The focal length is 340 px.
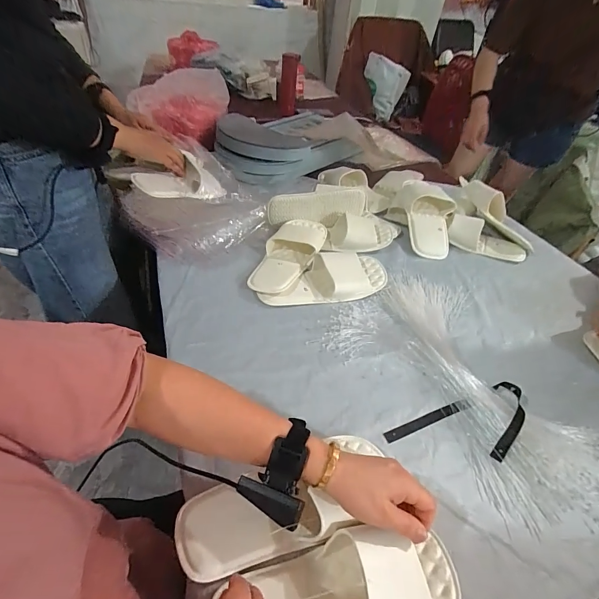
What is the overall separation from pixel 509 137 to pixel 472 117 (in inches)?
13.59

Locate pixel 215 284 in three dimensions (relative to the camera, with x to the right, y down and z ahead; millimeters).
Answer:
(-172, -30, 676)

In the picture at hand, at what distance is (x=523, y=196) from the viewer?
153.4 centimetres

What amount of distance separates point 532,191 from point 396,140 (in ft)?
2.10

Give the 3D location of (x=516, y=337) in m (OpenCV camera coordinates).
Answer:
(0.401, 0.071, 0.643)

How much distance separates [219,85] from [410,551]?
1188 millimetres

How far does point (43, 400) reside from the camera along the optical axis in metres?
0.25

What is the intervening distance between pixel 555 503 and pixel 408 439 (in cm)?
18.4

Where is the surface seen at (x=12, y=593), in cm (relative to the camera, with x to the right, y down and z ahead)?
(-16.9, 17.2, 18.5)

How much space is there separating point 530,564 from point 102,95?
3.513ft

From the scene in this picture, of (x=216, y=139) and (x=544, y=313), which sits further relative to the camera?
(x=216, y=139)

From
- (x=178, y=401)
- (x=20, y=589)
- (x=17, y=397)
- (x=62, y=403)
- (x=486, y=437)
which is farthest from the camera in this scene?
(x=486, y=437)

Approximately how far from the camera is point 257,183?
100.7 cm

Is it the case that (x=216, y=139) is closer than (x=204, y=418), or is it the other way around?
(x=204, y=418)

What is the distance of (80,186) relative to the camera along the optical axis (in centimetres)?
64.0

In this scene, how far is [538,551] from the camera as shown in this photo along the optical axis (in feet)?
1.30

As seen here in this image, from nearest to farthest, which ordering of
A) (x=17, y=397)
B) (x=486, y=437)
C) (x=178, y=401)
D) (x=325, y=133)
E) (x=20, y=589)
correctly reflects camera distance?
1. (x=20, y=589)
2. (x=17, y=397)
3. (x=178, y=401)
4. (x=486, y=437)
5. (x=325, y=133)

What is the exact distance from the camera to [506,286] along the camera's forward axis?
0.76 m

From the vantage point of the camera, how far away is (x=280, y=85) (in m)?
1.61

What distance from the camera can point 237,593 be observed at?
0.25 m

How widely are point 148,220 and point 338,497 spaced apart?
69.1cm

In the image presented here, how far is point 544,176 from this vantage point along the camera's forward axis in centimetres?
144.1

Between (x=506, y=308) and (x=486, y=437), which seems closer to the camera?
(x=486, y=437)
